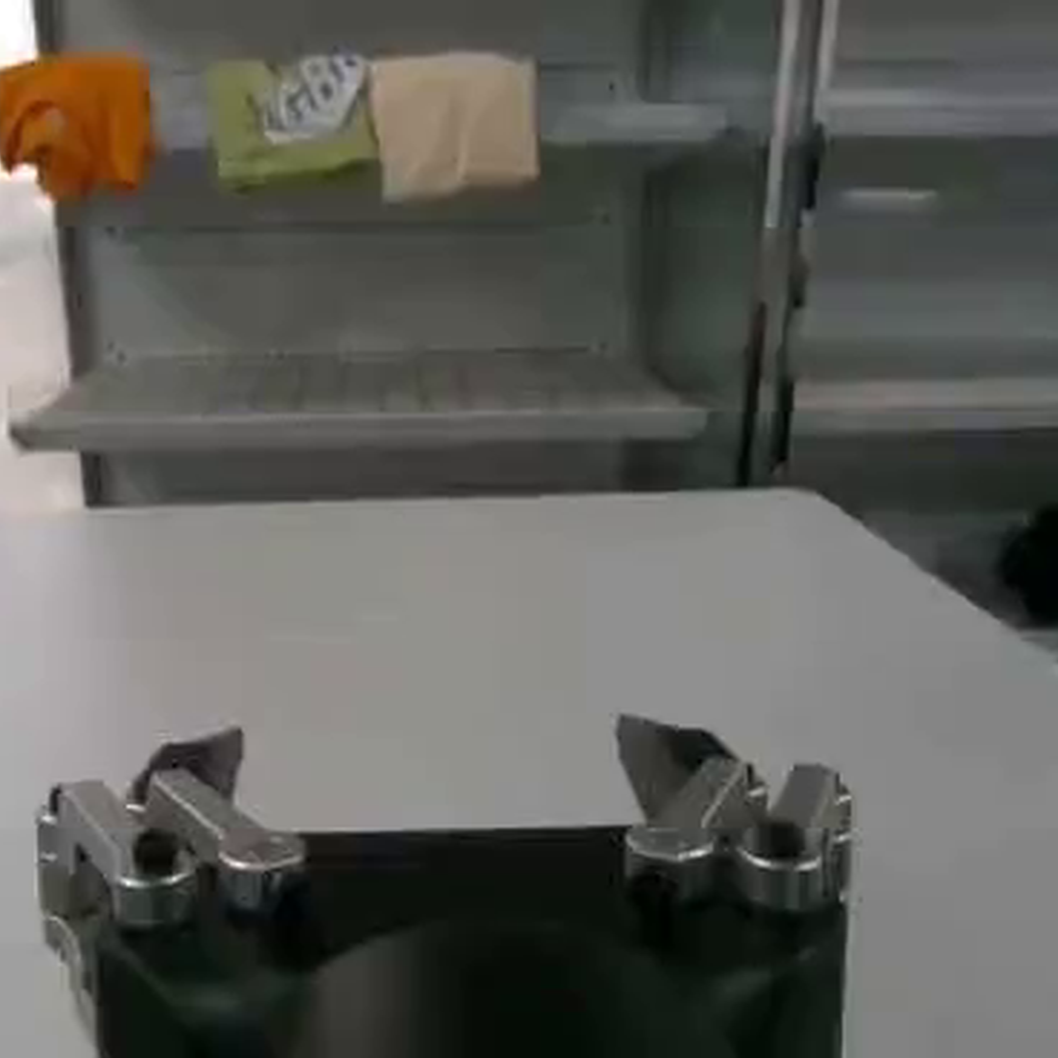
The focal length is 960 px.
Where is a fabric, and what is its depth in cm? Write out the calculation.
Pixel: (449, 102)
Edges: (376, 131), (537, 117)
Size in pixels = sqrt((537 - 376)^2 + (131 - 117)^2) = 162 px
Real size ≈ 18.9 cm
Depth = focal length * real size / size in pixels = 960 * 18.9 / 162 = 112.0 cm
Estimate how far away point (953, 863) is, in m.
0.33
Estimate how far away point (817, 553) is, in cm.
60.6
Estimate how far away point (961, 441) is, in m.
1.62
